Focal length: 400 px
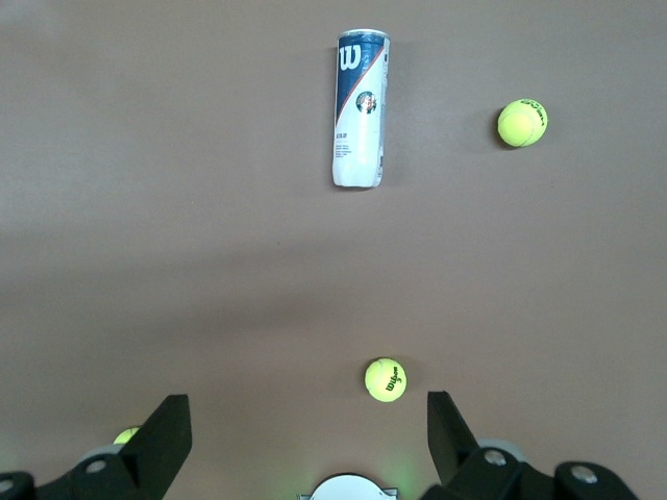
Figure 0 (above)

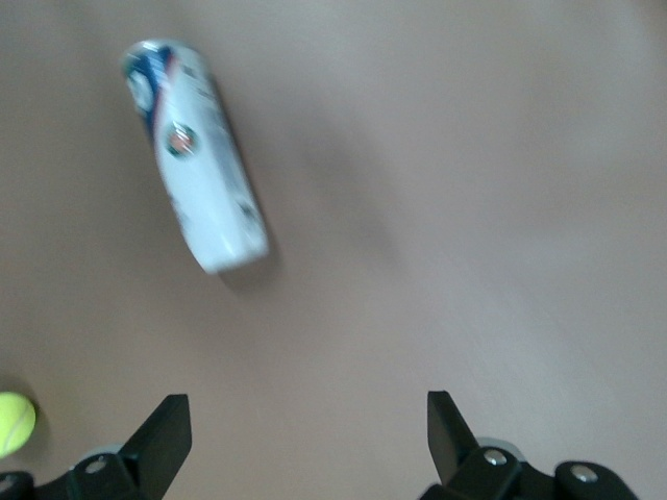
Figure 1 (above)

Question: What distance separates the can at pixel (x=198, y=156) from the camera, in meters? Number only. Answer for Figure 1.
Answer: 0.353

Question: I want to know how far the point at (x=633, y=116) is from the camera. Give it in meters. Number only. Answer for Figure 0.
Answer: 0.616

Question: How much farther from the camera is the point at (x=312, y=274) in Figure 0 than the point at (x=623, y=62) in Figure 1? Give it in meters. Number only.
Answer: 0.316

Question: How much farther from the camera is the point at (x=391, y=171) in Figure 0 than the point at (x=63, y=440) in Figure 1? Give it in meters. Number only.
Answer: 0.158

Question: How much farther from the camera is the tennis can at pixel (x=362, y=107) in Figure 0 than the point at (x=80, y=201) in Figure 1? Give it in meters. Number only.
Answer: 0.089

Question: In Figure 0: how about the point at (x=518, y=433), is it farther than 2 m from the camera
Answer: no

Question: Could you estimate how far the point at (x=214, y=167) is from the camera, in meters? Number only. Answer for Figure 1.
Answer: 0.356

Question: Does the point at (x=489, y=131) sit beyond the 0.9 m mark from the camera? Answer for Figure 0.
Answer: no

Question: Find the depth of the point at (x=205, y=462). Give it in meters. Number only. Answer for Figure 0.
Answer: 0.754

